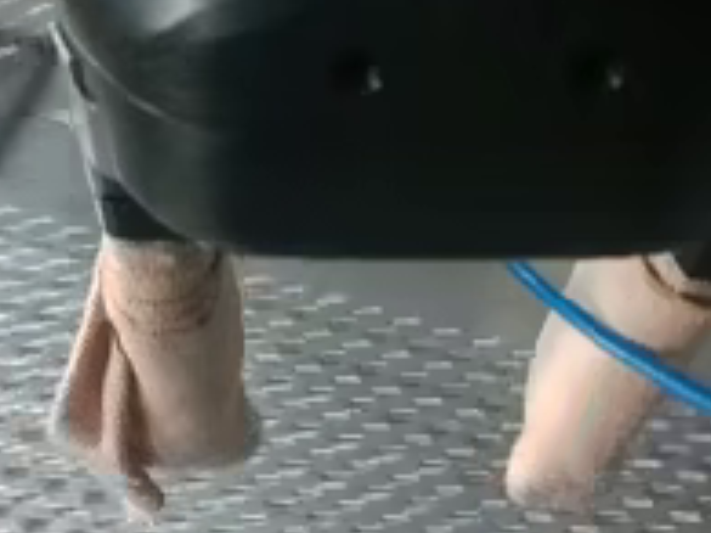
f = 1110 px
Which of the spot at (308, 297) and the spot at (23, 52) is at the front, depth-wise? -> Between the spot at (308, 297) and the spot at (23, 52), the one that comes first in depth is the spot at (308, 297).
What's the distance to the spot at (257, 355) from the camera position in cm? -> The spot at (257, 355) appears at a camera distance of 52.6 centimeters.
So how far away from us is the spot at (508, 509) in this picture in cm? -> From the viewpoint of this photo, the spot at (508, 509) is 48.2 centimeters away.
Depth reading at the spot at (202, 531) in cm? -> In this image, the depth of the spot at (202, 531) is roughly 47.7 centimeters.
